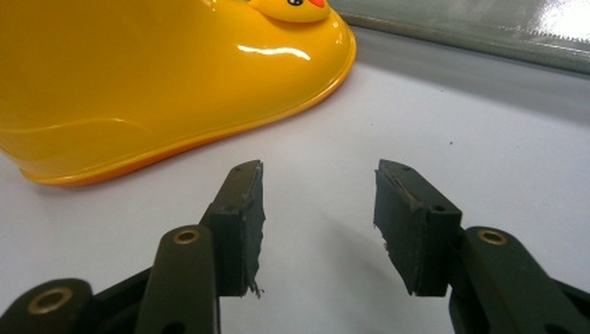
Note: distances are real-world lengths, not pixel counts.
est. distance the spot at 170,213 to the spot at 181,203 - 0.7 centimeters.
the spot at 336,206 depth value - 14.3 centimeters.
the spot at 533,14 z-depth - 21.0 centimeters.
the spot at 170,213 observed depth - 15.5 centimeters.
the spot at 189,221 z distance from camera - 14.9 centimeters.
